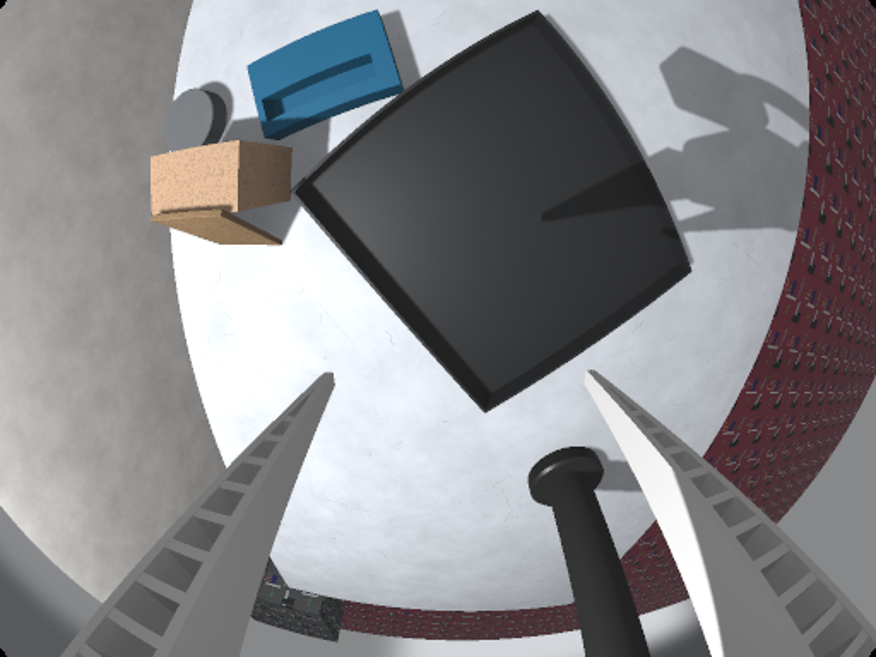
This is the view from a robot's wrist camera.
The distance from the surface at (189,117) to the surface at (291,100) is 92mm.
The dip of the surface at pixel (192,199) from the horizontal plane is 0°.
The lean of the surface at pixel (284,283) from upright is 90°.
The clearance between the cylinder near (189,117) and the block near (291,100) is 39mm.
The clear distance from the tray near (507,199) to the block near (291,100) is 5mm.
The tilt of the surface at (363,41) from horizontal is 0°.
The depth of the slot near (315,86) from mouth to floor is 18mm.
